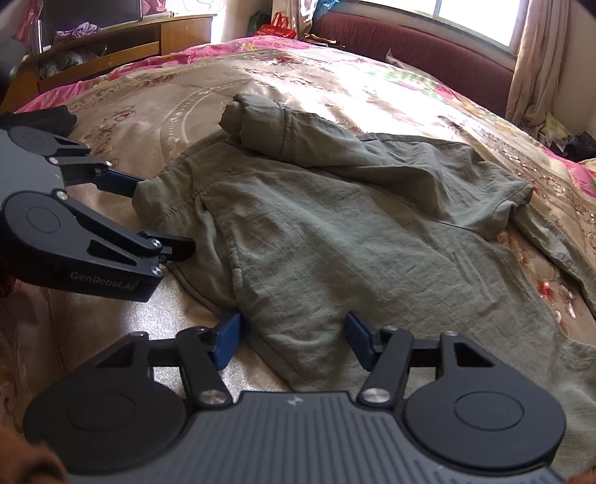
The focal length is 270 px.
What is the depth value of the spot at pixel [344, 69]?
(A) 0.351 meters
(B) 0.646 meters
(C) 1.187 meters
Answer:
B
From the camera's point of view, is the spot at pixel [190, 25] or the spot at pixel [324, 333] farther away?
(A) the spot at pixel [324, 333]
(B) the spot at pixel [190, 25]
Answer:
B
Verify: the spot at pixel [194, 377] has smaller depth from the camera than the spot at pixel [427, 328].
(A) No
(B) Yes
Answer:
B
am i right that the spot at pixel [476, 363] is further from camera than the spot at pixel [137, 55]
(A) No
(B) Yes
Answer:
A
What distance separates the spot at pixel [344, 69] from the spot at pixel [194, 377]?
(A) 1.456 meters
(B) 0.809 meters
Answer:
B
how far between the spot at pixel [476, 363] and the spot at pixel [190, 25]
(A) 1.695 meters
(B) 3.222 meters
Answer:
A
